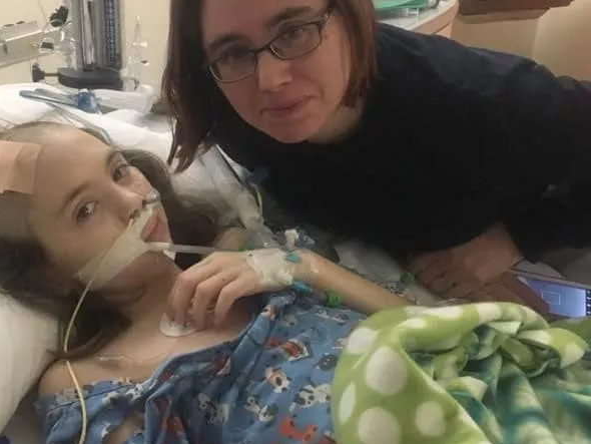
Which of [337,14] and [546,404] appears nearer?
[546,404]

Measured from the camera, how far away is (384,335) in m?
0.94

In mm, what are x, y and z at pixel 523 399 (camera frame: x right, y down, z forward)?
(253, 198, 1006)

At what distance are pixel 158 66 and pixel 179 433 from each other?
1.93 m

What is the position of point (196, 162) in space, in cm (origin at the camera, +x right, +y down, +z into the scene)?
(-17, -10, 150)

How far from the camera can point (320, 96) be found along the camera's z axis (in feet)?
3.99

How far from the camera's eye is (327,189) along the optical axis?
1441mm

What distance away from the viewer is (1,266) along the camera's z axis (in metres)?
1.15

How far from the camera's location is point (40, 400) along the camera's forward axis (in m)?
1.11

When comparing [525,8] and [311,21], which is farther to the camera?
[525,8]

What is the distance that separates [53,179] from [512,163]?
0.66 m

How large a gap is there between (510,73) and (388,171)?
0.23 m

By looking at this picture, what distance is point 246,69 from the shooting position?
119cm

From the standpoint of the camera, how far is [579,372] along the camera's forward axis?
3.67 feet

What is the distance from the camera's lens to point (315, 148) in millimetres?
1382

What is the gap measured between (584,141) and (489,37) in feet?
7.12

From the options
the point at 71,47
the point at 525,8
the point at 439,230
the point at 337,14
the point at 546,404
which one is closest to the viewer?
the point at 546,404

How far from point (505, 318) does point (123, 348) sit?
0.50m

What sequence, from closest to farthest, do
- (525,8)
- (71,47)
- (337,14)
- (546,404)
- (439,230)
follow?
(546,404) < (337,14) < (439,230) < (71,47) < (525,8)

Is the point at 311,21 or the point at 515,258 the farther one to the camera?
the point at 515,258

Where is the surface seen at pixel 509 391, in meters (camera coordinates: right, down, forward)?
(0.24, 0.19, 1.03)

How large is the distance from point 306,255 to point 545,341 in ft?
1.16

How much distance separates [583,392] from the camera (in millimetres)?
1060
